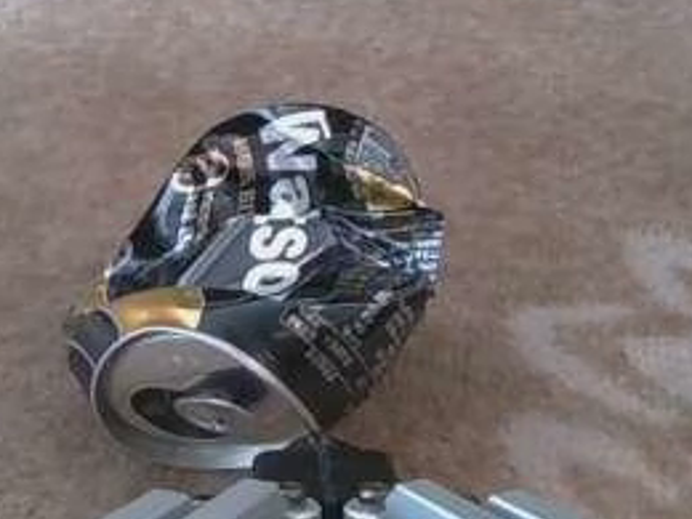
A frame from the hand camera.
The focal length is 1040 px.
[INFO] closest to lens, the spot at (246, 334) or the spot at (594, 230): spot at (246, 334)
[INFO] the spot at (22, 113) compared to the spot at (11, 379), nearer: spot at (11, 379)
[INFO] the spot at (206, 43) depth (from camera) (cm): 44.5
[INFO] viewer distance to the spot at (576, 405) (cm): 27.5
[INFO] camera depth of the spot at (27, 461) (cm): 24.7
[INFO] direct distance the spot at (206, 43)–the spot at (576, 405) (cm): 24.6
